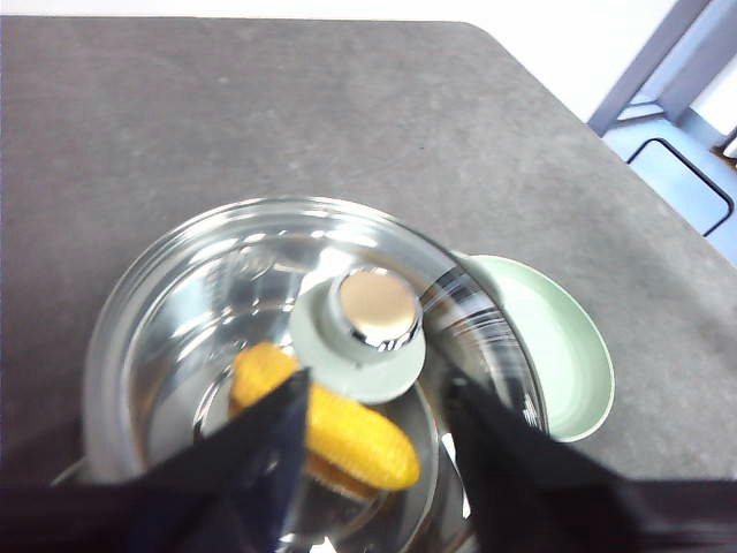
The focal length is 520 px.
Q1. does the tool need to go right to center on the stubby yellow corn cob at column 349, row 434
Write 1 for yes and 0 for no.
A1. 0

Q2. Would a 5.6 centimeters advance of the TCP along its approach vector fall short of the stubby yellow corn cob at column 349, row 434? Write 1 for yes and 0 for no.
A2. 1

